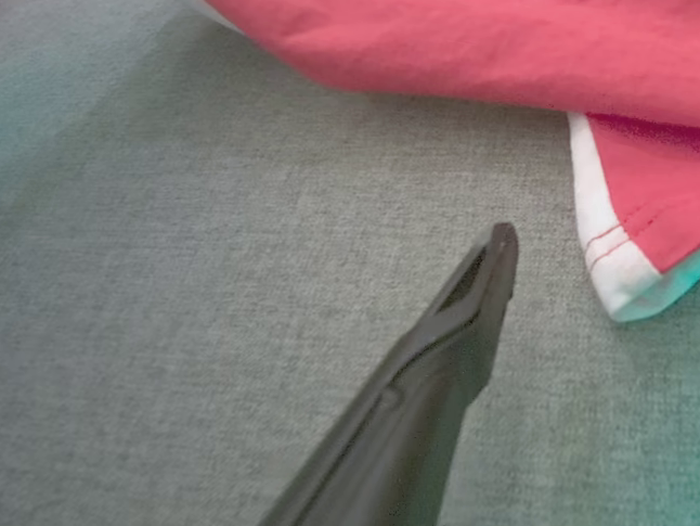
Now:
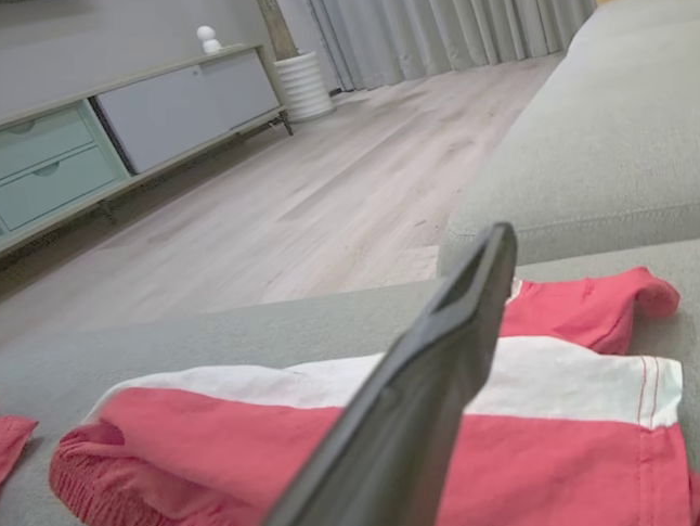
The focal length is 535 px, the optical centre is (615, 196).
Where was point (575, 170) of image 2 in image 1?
out of view
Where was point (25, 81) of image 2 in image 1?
out of view
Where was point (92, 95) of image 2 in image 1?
out of view
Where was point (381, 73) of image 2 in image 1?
out of view
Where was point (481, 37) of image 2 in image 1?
out of view
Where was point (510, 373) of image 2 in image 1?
out of view
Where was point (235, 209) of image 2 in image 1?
out of view
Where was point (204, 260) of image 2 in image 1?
out of view
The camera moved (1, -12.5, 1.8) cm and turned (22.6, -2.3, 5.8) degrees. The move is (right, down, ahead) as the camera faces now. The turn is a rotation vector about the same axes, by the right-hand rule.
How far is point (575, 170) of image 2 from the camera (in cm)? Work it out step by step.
In image 1: out of view, so can't triangulate
Depth by eye: about 62.2 cm
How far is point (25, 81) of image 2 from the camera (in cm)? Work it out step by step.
In image 1: out of view, so can't triangulate
Depth by eye: about 190.1 cm
